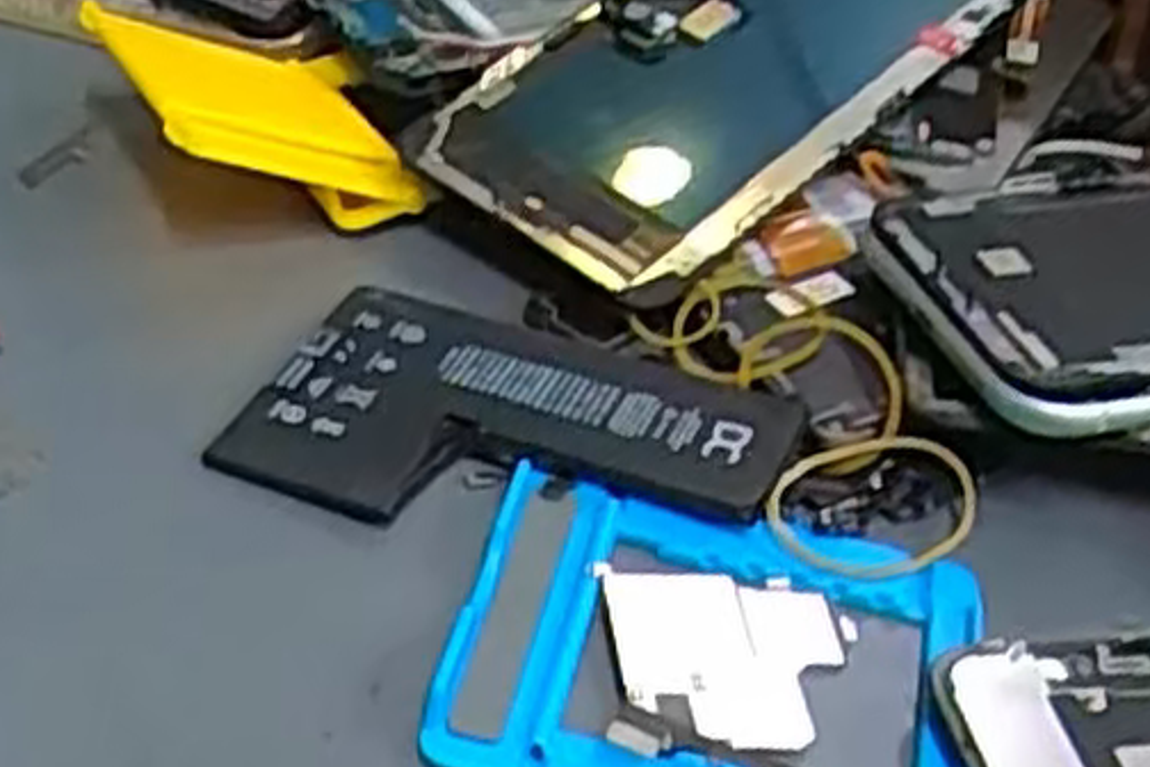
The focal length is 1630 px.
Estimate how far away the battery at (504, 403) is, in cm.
29.9
